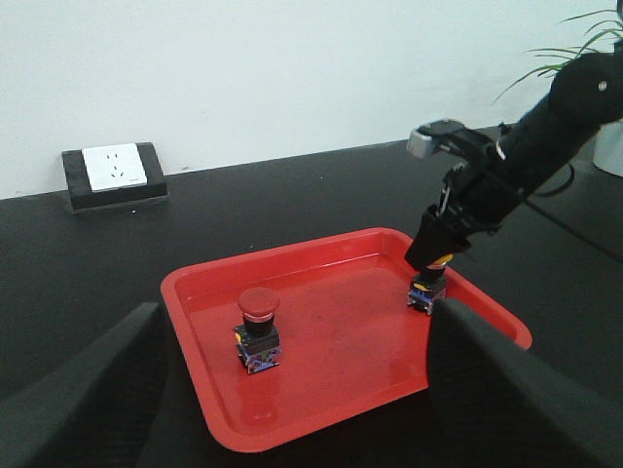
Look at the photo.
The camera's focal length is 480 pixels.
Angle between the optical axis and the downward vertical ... 61 degrees
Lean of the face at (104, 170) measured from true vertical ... 58 degrees
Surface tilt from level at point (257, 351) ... 88 degrees
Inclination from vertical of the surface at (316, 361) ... 89 degrees
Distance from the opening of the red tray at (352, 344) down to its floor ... 3.1 centimetres
